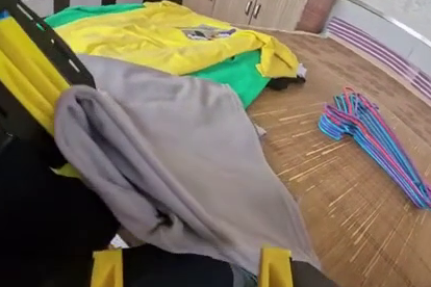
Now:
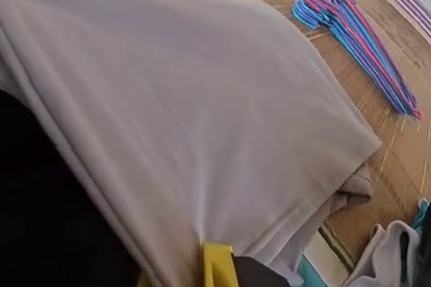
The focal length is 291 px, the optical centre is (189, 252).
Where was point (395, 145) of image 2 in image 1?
[412, 238]
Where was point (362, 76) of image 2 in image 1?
[382, 177]
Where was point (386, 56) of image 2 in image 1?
[405, 155]
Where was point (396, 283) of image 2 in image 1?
out of view
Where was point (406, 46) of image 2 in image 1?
out of view
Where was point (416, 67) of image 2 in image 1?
out of view
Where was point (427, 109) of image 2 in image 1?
out of view
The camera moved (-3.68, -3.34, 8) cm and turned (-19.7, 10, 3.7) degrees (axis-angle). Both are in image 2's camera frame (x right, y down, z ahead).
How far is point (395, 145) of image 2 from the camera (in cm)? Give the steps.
Same point in image 1: (412, 238)
Lens distortion: too large to triangulate
Depth by eye ≈ 52.1 cm
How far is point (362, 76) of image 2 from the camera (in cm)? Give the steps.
Same point in image 1: (382, 177)
Lens distortion: too large to triangulate
Depth by eye ≈ 56.9 cm
